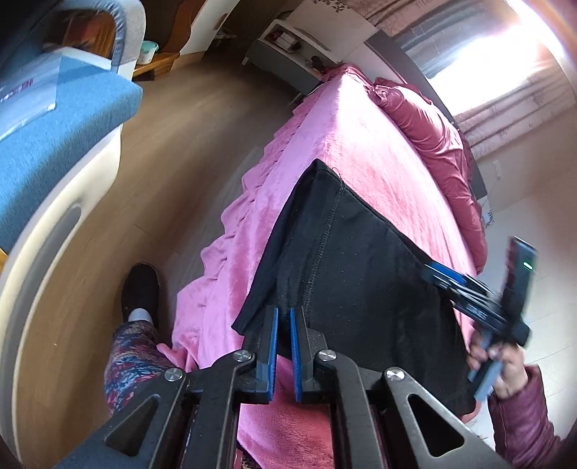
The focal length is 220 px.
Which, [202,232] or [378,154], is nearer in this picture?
[378,154]

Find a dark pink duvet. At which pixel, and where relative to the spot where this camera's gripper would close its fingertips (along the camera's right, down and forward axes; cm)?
(433, 137), offset (77.7, -62.8, 71.2)

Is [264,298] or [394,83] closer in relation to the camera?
[264,298]

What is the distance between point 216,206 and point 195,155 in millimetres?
229

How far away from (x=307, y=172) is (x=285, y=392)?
0.220 metres

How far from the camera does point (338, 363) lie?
0.237 feet

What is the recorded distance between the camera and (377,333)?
0.202 meters

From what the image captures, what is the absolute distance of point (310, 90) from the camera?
116.7 cm

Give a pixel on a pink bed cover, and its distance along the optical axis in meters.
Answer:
(379,162), 0.423 meters

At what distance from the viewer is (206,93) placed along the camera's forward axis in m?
0.849

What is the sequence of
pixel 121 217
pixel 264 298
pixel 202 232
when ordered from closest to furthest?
1. pixel 264 298
2. pixel 121 217
3. pixel 202 232

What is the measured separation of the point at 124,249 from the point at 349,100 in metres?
0.790

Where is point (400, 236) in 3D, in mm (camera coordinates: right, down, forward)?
(156, -21, 267)

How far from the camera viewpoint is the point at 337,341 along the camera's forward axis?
171 millimetres

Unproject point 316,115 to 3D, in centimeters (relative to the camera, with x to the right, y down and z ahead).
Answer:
(9.3, -38.6, 53.6)

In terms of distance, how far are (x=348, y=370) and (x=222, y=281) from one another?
0.768 ft

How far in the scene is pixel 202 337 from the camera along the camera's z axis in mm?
247

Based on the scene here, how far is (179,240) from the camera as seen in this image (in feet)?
1.935

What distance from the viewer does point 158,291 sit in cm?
48.2

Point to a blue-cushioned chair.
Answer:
(54, 126)
